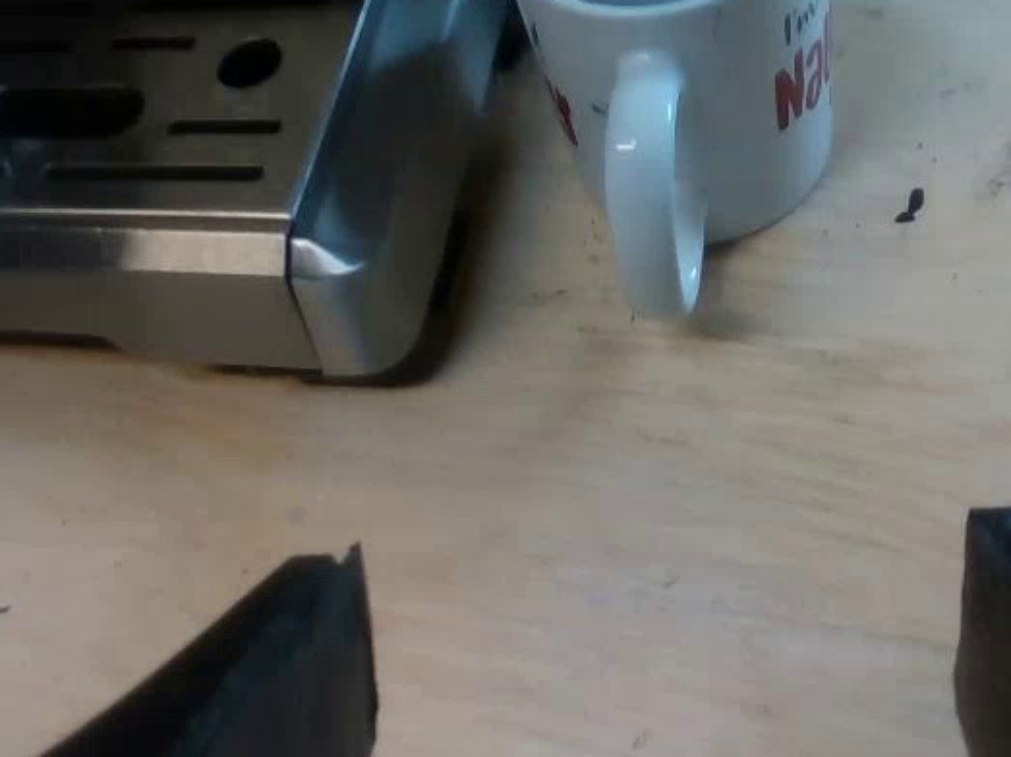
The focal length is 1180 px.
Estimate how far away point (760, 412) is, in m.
0.320
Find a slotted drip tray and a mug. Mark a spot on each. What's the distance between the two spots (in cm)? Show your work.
Slotted drip tray: pixel (174, 240), depth ≈ 31.1 cm
Mug: pixel (667, 47), depth ≈ 28.1 cm
Gap across the image ≈ 13.5 cm
Depth gap = 31.1 − 28.1 = 3.0 cm
Total distance = √(gap across the image² + depth gap²) = √(13.5² + 3.0²) = 13.8 cm
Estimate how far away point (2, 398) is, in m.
0.365
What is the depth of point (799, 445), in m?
0.313
